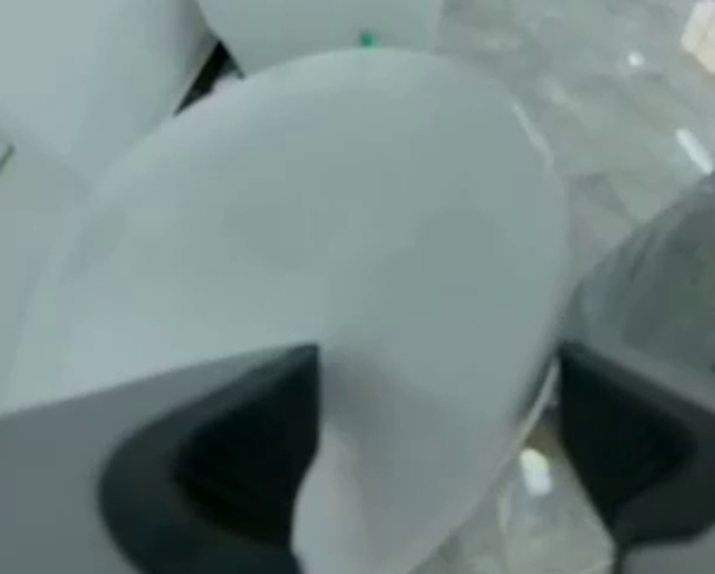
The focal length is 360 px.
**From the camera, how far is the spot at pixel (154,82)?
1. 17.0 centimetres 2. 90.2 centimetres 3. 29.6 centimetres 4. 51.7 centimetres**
2. 90.2 centimetres

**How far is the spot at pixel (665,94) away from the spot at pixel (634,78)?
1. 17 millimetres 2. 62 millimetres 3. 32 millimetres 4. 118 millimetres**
4. 118 millimetres

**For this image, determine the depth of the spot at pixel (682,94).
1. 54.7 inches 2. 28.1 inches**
2. 28.1 inches

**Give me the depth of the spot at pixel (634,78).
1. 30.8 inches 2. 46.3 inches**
1. 30.8 inches

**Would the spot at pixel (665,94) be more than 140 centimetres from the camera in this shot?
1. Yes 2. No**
2. No

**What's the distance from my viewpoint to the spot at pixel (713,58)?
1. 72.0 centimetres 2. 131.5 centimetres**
1. 72.0 centimetres

